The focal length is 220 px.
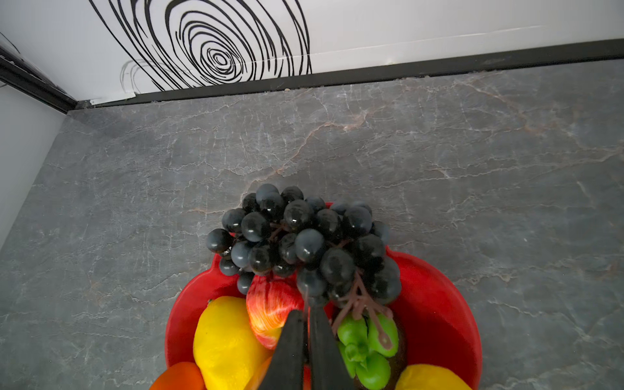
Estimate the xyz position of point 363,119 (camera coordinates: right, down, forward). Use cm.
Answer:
(7.1, -8.3, 26.2)

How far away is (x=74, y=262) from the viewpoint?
329mm

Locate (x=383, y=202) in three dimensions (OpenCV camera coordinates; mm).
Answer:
(82, 9, 227)

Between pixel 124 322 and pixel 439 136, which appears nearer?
pixel 439 136

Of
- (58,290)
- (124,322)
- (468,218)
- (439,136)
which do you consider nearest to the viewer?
(468,218)

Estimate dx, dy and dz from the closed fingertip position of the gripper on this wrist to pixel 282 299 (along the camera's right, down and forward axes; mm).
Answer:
(-14, 18, 57)

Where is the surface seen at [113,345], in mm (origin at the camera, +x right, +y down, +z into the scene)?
(-235, 176, 268)

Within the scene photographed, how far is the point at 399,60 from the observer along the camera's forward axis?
29.0 centimetres

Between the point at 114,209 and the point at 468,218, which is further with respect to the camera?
the point at 114,209

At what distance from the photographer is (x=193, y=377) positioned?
164mm

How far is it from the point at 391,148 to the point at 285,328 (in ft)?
0.703

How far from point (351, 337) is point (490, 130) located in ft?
0.748

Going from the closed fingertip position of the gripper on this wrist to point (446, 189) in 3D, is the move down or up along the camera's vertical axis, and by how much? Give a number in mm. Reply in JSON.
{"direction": "up", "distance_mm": 54}

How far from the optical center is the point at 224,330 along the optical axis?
17.4cm

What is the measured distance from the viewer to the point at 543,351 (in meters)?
0.163

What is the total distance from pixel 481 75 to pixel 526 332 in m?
0.232

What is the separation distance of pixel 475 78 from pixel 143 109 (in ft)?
1.648

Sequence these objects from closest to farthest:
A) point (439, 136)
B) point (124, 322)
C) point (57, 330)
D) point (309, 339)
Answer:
point (309, 339)
point (439, 136)
point (124, 322)
point (57, 330)

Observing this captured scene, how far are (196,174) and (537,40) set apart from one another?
1.440 feet

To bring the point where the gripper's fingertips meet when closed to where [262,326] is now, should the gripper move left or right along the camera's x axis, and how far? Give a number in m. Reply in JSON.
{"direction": "left", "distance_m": 0.029}

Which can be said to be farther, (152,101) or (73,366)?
(152,101)

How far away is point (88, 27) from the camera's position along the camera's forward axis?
0.338 metres

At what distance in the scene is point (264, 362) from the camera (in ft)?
0.499

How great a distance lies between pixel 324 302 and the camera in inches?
4.84

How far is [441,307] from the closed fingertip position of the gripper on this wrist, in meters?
0.116

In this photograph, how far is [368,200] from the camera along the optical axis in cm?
23.2

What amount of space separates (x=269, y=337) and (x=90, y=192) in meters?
0.406
